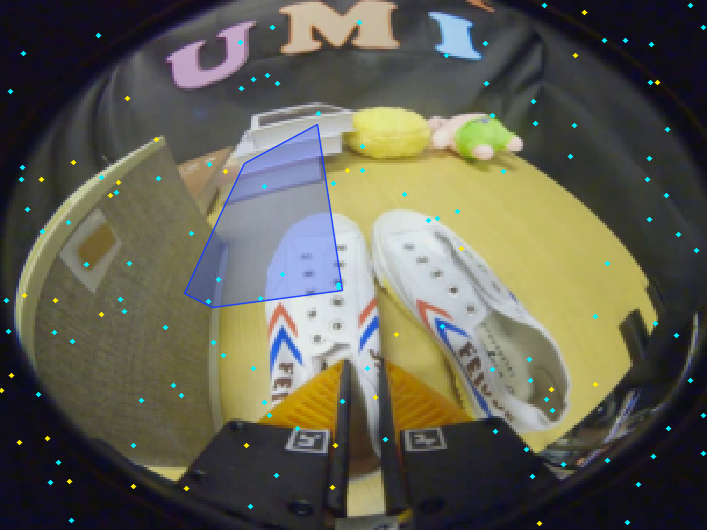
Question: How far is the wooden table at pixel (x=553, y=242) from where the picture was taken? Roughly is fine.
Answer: Around 238 millimetres.

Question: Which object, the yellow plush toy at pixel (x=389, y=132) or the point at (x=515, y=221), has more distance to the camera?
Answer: The yellow plush toy at pixel (x=389, y=132).

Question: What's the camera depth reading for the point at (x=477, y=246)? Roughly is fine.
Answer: Around 248 millimetres.

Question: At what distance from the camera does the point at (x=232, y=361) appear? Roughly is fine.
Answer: Around 176 millimetres.

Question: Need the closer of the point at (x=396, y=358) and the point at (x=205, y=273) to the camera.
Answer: The point at (x=396, y=358).

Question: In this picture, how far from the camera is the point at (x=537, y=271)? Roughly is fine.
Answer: Around 216 millimetres.

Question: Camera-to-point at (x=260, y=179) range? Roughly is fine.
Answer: Around 329 millimetres.

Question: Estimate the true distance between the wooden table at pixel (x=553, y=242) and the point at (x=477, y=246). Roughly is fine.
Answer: Around 124 millimetres.

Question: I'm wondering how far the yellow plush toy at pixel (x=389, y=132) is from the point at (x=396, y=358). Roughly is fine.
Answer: Around 373 millimetres.

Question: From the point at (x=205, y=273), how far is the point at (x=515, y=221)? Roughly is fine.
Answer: Around 373 millimetres.

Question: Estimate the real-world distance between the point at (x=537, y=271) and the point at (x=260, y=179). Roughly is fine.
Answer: Around 399 millimetres.

